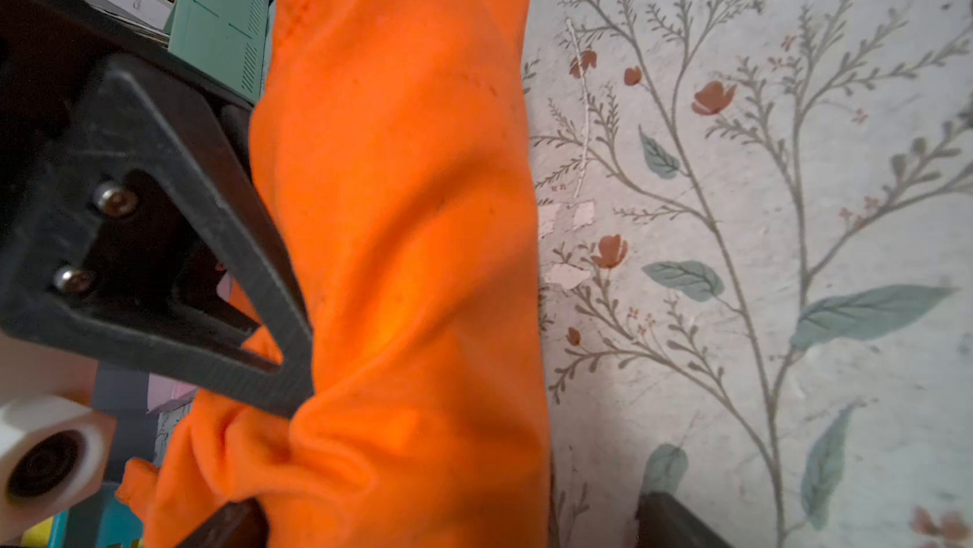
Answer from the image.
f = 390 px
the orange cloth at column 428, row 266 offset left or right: 0.003 metres left
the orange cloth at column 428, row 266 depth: 0.072 metres
